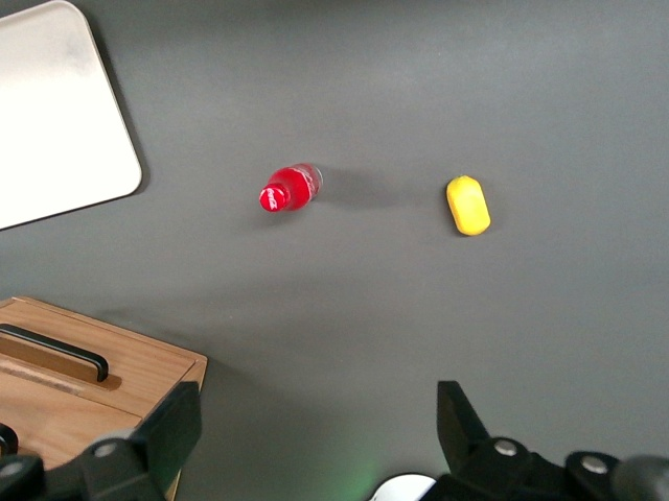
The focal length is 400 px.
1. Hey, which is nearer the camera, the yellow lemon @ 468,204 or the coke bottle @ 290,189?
Looks like the coke bottle.
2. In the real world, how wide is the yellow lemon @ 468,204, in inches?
Maybe 1.8 inches.
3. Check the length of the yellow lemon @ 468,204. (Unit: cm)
It comes to about 8.1 centimeters.
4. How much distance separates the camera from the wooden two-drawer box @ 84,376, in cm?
Estimated at 53.2 centimeters.
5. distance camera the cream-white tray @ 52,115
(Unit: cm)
Looks like 58.2 centimeters.
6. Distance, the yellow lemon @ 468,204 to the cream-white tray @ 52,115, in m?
Around 0.604 meters.
